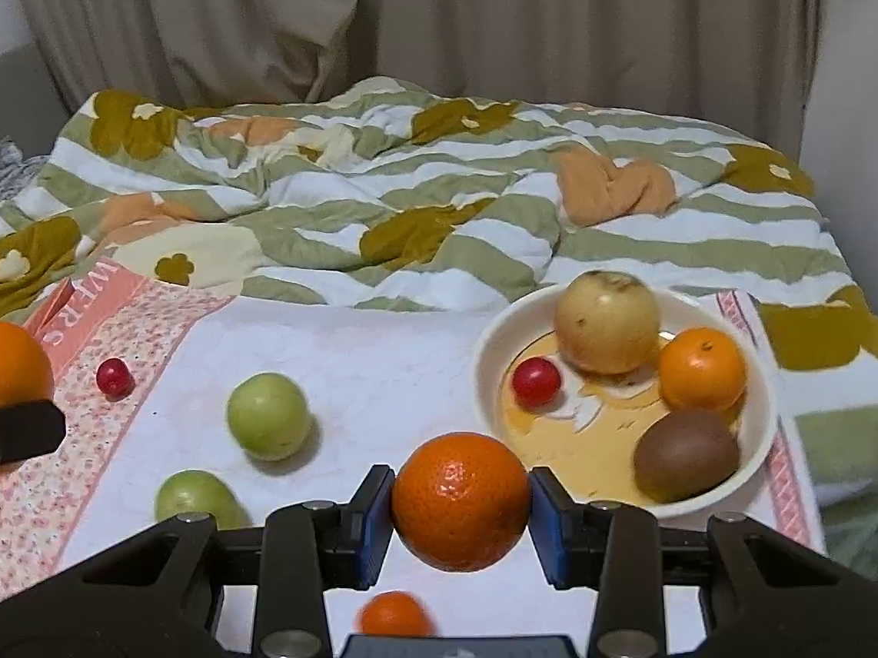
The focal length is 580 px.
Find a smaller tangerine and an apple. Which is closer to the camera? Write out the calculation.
Smaller tangerine: at (460, 511), depth ~ 12.2 cm
Apple: at (607, 324), depth ~ 35.6 cm
Depths: 12.2 < 35.6
Closer to the camera: smaller tangerine
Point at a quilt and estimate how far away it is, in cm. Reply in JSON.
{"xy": [449, 194], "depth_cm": 94.4}
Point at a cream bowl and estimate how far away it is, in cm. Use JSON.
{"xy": [752, 462], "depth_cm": 29.2}
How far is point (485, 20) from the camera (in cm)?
126.6
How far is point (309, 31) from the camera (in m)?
1.183
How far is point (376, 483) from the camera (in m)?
0.127
